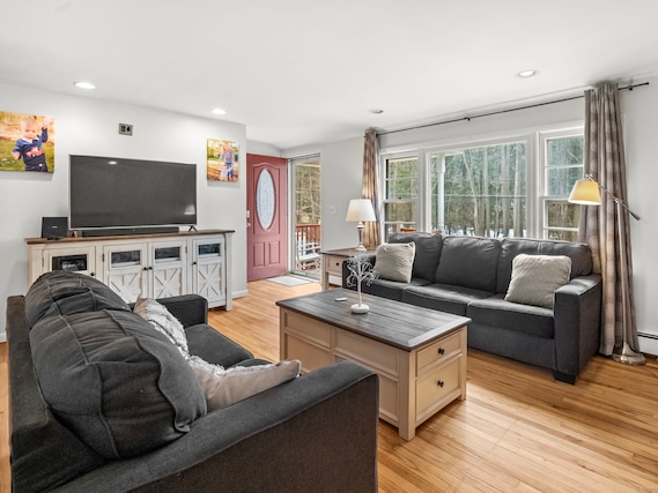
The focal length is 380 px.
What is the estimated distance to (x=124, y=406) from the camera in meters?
0.79

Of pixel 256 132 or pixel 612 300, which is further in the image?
pixel 256 132

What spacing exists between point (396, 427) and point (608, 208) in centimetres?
264

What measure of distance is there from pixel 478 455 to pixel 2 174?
14.2ft

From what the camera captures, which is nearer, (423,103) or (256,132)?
(423,103)

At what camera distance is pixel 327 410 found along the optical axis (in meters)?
1.08

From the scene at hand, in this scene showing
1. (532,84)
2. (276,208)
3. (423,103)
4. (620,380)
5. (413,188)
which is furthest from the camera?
(276,208)

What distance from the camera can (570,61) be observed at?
9.36 ft

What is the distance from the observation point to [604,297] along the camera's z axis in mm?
3165

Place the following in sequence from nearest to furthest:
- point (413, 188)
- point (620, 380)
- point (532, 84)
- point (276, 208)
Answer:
1. point (620, 380)
2. point (532, 84)
3. point (413, 188)
4. point (276, 208)

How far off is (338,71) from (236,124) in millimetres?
2292

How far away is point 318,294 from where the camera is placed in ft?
9.80

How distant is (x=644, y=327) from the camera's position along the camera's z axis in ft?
10.6

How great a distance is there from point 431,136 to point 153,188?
333cm

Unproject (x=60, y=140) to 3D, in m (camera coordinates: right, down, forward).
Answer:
(-2.62, -1.04, 3.66)

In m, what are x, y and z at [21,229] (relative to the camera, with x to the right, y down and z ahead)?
(-2.88, -0.16, 3.50)

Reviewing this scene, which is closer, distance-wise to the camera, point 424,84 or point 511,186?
point 424,84

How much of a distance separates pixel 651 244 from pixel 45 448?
409 cm

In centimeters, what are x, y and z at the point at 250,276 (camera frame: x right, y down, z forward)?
(-130, 50, 622)

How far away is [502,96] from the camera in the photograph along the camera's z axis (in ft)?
12.1

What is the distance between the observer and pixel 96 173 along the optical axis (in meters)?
3.74

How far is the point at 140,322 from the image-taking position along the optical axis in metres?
1.14

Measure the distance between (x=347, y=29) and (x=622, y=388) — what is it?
119 inches
